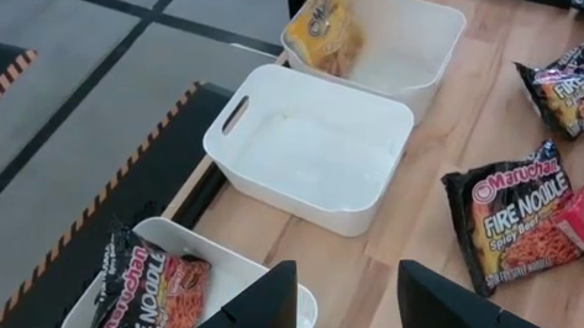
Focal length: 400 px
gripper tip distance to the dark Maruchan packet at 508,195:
34.2 cm
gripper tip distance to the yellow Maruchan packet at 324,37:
43.3 cm
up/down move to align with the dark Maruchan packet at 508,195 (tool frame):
down by 6.6 cm
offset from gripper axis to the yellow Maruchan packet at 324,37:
right by 0.5 cm, then up by 8.6 cm
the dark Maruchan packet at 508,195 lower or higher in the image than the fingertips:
higher
